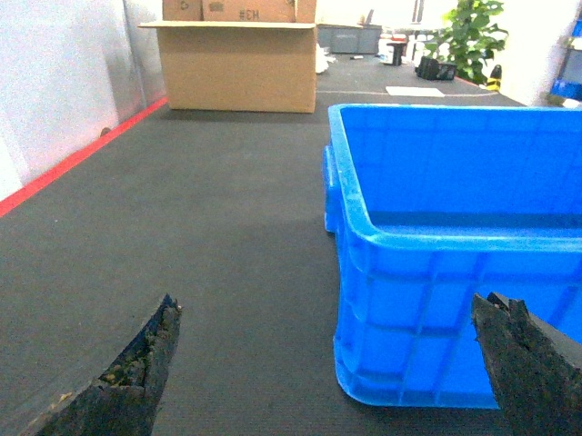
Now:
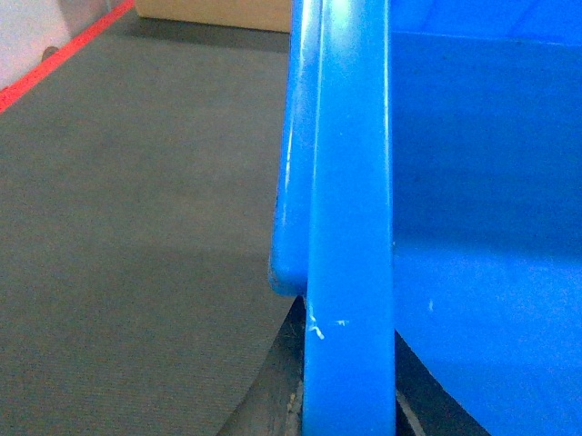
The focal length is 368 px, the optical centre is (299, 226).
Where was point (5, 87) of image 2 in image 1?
[77, 151]
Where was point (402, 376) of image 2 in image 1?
on the gripper
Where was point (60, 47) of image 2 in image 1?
[112, 128]
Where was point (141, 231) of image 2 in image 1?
[202, 215]
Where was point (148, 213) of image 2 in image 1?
[205, 207]
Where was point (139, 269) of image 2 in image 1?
[206, 233]
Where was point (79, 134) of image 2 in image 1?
[141, 171]
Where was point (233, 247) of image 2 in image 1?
[272, 220]
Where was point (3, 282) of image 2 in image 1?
[108, 243]
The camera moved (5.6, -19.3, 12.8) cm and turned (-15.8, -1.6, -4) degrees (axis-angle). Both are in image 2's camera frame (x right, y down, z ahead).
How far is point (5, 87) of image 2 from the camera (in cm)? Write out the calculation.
Match in image 1: (77, 151)
Lens distortion: small
Corrected for the turn = (77, 151) rotated by (15.8, 1.6, 4) degrees = (78, 21)
Parallax in x = 78 - 5 = 73 px
Pixels from centre = 78 - 299 = -221 px
Depth = (focal length × move right - pixels from centre × move ahead) / parallax = (368 × 5.6 - (-221) × 12.8) / 73 = (2060.8 - (-2828.8)) / 73 = 4889.6 / 73 = 67.0 cm
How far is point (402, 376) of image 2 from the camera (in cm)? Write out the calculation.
Match in image 1: it moves with the camera, so can't triangulate
Estimated depth ≈ 7.4 cm
